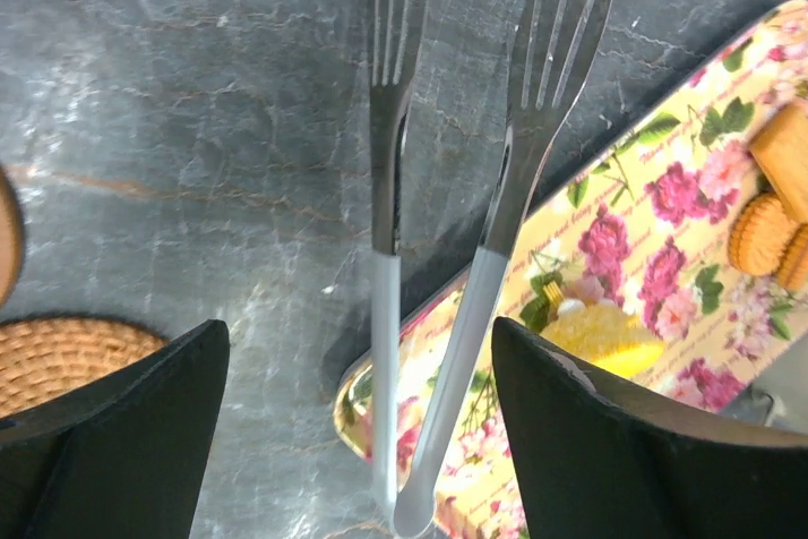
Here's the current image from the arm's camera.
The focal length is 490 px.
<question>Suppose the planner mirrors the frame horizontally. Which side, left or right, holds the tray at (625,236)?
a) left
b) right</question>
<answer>a)</answer>
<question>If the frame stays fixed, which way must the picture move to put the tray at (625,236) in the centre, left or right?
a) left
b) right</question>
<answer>a)</answer>
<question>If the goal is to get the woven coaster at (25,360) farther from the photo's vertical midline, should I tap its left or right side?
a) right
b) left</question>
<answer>a)</answer>
